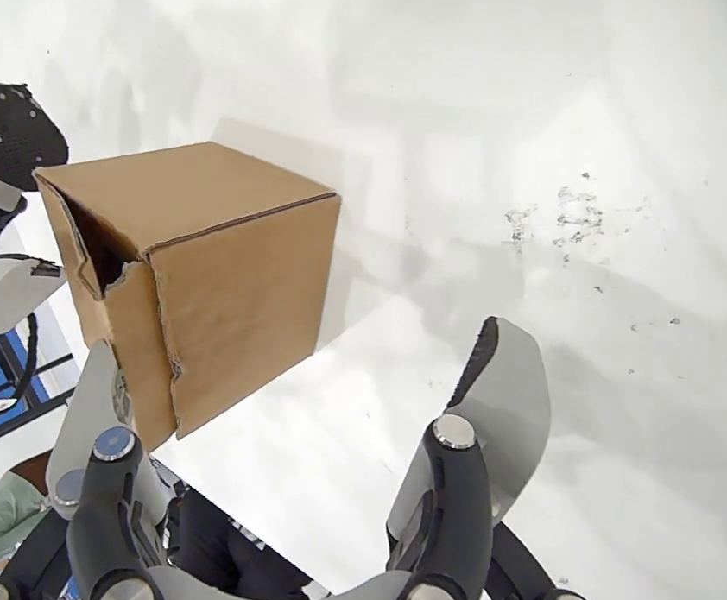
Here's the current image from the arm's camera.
**Question:** Find the distance between the carton at (237, 274) and the camera. Answer in mm. Leave out the unit.
**Answer:** 132

**Question:** does the surface at (638, 49) exceed 52 mm in distance from the camera
**Answer:** Yes.

**Question:** Which of these two is further from the camera: the surface at (82, 78), the surface at (306, 19)?
**Answer:** surface at (82, 78)

**Question:** Work out which of the surface at (438, 190) and the surface at (332, 440) is closer to the camera.
**Answer:** surface at (438, 190)

